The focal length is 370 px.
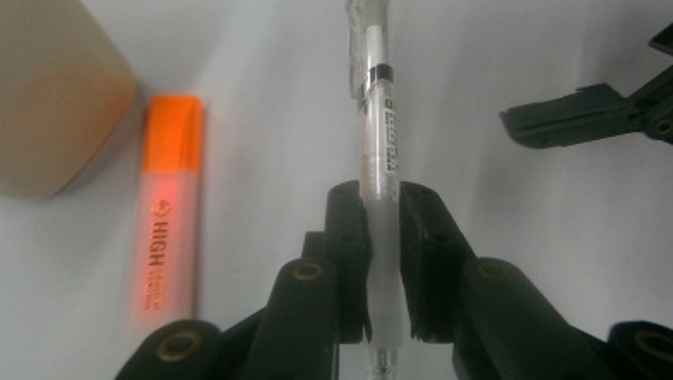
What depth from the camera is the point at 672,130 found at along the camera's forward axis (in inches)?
4.76

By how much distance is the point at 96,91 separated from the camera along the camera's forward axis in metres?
0.158

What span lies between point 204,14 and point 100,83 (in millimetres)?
76

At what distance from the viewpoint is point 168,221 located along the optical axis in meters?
0.161

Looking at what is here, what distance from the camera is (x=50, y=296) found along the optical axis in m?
0.162

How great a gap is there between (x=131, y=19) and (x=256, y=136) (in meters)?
0.098

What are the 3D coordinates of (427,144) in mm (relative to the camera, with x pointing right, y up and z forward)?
(48, 24, 194)

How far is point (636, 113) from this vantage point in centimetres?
12.0

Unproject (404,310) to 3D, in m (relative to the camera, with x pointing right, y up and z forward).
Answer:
(0.019, -0.033, 0.101)

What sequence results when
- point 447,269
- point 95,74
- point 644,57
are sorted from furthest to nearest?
point 644,57 → point 95,74 → point 447,269

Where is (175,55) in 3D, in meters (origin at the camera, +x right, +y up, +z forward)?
(-0.086, 0.072, 0.198)

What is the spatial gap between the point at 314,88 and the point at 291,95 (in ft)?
0.041

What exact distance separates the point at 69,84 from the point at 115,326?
101 millimetres

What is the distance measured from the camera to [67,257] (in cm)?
16.7

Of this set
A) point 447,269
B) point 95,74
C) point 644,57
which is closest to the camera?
point 447,269

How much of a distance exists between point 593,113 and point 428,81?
96mm

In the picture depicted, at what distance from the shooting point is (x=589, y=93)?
131 mm

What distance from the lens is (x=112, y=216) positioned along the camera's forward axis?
0.173m

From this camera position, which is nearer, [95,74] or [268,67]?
[95,74]

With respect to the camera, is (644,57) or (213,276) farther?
(644,57)

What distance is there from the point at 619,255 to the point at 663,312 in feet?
0.105

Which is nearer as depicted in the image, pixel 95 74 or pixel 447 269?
pixel 447 269

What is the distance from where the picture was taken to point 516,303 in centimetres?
6.0
